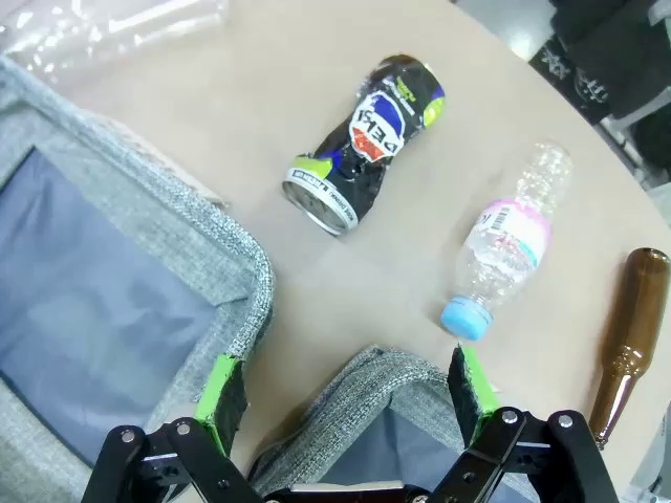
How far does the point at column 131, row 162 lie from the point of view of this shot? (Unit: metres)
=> 0.174
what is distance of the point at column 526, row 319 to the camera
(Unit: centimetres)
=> 28.6
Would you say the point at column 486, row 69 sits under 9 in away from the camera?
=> No.
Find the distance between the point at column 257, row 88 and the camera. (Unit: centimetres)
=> 27.8
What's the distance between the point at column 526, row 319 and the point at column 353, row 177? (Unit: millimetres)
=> 187
